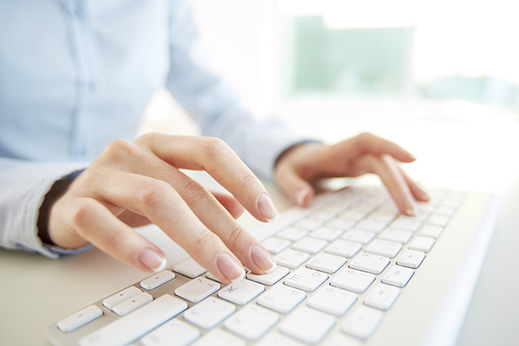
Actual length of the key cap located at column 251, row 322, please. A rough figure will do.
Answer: Physically, the key cap located at column 251, row 322 is about 17 mm in length.
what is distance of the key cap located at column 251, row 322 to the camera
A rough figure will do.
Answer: The key cap located at column 251, row 322 is at a depth of 124 mm.
